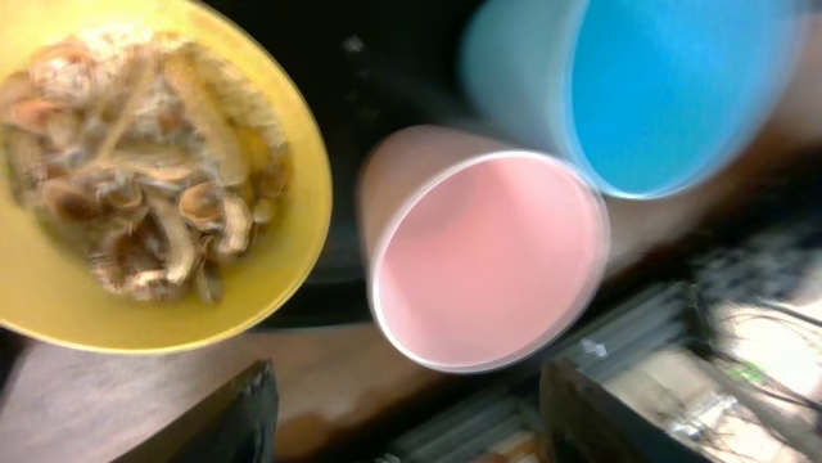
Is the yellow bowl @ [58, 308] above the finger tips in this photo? yes
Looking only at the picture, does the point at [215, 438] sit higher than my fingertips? no
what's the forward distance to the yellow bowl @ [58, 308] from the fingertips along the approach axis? 5.1 cm
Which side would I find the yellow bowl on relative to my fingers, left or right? left
